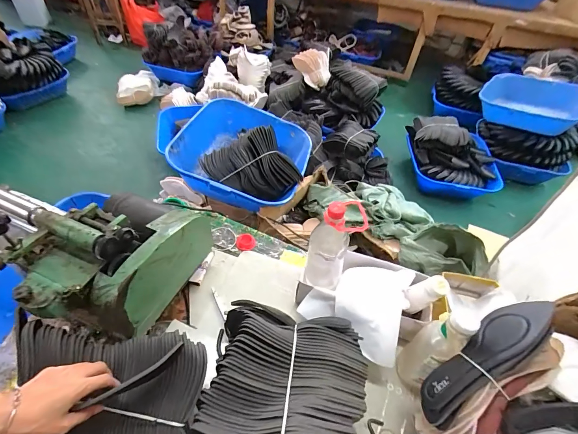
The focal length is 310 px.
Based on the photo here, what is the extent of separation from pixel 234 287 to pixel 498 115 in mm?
2185

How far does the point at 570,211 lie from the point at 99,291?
0.98 metres

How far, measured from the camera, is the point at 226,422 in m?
0.46

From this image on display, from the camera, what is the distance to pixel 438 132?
2.00 m

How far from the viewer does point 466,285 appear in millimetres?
753

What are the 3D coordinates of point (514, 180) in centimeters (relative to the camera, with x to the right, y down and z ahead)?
(142.7, -22.7, 206.5)

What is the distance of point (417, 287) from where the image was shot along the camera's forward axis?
24.86 inches

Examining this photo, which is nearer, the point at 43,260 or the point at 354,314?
the point at 43,260

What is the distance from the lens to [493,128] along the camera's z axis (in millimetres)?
2160

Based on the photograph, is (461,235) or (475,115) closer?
(461,235)

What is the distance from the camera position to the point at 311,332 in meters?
0.56

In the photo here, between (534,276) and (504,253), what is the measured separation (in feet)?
0.30

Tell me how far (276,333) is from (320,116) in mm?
1814

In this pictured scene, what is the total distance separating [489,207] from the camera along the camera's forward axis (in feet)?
6.71

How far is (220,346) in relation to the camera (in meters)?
0.65

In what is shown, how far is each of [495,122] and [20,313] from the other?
2.55 metres

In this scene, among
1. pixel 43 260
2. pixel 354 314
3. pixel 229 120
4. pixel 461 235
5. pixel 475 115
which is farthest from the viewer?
pixel 475 115

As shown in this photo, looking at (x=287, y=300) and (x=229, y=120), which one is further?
(x=229, y=120)

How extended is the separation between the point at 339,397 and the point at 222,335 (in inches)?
11.40

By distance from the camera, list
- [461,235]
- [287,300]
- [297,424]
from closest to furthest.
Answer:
[297,424]
[287,300]
[461,235]

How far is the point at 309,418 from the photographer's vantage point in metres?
0.45

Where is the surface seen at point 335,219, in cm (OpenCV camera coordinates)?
(8.0, 0.5, 54.6)

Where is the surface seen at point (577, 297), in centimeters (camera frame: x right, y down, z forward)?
(53.1, 14.9, 59.9)
